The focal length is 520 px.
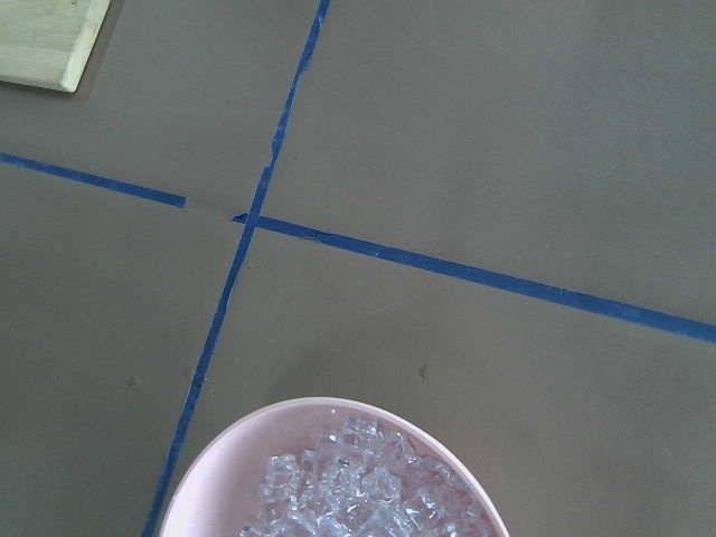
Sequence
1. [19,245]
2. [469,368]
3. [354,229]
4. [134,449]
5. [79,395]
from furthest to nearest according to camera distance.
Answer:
[19,245], [79,395], [134,449], [354,229], [469,368]

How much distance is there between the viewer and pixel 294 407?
0.28 meters

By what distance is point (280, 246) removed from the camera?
1.348ft

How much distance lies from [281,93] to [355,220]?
13.7cm

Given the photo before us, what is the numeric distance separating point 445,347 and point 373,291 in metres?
0.07

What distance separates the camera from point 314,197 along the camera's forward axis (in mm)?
408

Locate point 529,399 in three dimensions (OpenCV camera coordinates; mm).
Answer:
(107, 84, 326)

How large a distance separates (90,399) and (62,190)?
0.687ft

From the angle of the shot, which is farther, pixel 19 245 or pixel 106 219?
pixel 19 245

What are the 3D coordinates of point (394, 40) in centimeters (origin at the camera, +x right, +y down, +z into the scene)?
(2.8, -17.9, 41.0)

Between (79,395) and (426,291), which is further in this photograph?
(79,395)

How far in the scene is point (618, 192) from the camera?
33.1 cm

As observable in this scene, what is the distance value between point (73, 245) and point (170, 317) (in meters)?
0.14

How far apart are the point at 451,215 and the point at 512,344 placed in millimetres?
98

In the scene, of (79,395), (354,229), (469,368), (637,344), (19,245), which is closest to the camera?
(637,344)

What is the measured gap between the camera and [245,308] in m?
0.41

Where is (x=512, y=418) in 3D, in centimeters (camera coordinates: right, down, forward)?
(9.7, 9.6, 32.7)

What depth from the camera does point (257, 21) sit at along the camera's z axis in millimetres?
464

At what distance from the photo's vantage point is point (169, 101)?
1.584ft

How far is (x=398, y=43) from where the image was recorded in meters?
0.41

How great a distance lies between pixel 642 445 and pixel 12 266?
0.56m

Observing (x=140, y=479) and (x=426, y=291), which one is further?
(x=140, y=479)

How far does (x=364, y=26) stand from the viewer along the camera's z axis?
42.3 cm
